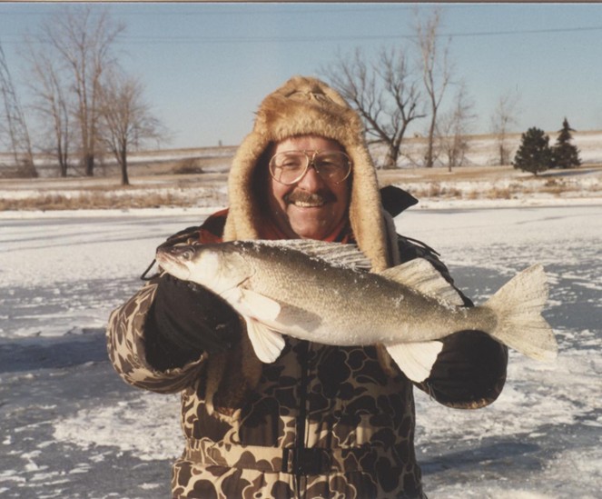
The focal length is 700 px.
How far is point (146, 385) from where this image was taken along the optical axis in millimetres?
1872

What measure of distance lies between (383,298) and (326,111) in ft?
2.12

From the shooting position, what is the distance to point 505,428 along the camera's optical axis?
3693mm

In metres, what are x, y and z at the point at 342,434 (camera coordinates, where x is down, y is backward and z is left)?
(0.49, -1.86, -0.11)

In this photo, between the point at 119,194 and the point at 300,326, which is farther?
the point at 119,194

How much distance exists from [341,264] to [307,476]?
59 cm

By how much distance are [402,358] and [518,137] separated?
29458 millimetres

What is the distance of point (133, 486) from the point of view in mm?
3055

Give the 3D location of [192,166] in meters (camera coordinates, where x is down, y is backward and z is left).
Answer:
(-3.50, -29.59, 4.62)

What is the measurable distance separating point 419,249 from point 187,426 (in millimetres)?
875

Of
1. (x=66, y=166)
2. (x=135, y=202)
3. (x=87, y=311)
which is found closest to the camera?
(x=87, y=311)

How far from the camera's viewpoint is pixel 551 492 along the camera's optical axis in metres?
2.99

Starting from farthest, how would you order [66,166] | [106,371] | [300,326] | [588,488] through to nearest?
[66,166] → [106,371] → [588,488] → [300,326]

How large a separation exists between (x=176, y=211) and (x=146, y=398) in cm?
1369

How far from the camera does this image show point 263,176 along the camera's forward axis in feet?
6.86

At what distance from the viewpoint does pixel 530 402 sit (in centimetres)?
402

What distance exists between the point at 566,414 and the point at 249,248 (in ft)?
9.53

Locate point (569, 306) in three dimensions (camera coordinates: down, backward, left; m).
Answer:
(0.50, -6.15, -2.37)

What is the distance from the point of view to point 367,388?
1.91 meters

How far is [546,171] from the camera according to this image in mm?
23312

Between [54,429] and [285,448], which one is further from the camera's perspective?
[54,429]

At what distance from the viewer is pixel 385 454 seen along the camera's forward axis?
1.90m

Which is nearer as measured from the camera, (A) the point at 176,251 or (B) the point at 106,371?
(A) the point at 176,251
